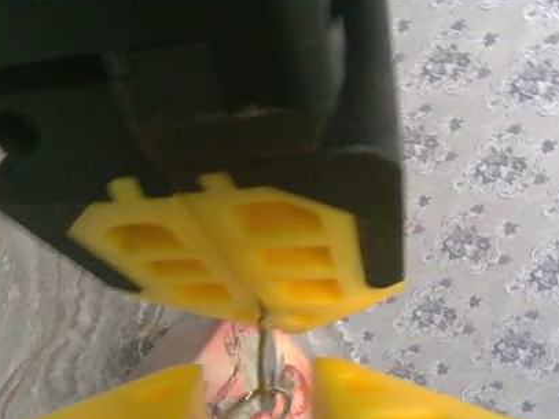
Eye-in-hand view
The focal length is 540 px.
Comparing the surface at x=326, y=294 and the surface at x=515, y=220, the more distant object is the surface at x=515, y=220.
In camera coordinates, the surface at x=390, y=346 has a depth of 626 mm.
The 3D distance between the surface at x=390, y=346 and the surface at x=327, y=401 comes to 572 mm.
